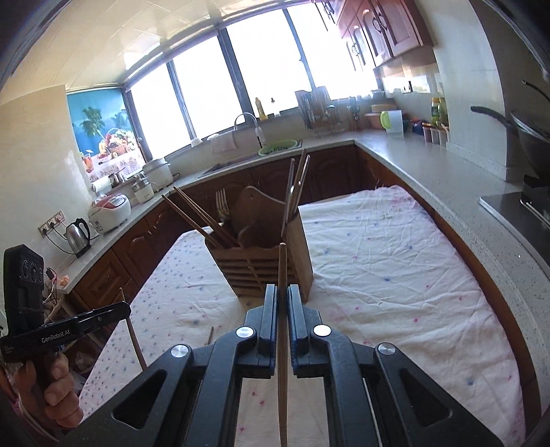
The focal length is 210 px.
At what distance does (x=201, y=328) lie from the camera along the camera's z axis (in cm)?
34.5

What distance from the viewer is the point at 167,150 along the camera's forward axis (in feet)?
6.765

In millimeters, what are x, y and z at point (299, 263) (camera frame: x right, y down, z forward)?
(30, 41, 316)

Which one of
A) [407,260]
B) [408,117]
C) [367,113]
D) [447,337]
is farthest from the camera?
[367,113]

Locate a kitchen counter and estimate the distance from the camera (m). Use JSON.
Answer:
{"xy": [430, 172], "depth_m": 0.496}

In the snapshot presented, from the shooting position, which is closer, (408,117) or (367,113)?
(408,117)

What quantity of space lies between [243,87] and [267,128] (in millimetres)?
544

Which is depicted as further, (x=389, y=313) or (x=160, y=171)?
(x=160, y=171)

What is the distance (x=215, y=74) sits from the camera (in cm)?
159.6

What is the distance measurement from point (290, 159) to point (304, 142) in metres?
0.309

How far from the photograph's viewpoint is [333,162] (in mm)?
1273

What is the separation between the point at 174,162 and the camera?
196.9cm

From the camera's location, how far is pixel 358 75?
1349 millimetres

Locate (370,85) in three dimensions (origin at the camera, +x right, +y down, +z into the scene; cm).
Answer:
(84.1, -139.1, 145.5)

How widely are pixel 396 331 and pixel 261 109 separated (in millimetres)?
1877

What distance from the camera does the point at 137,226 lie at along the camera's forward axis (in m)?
1.179

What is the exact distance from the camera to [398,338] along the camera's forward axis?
228mm

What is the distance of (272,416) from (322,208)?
0.517 meters
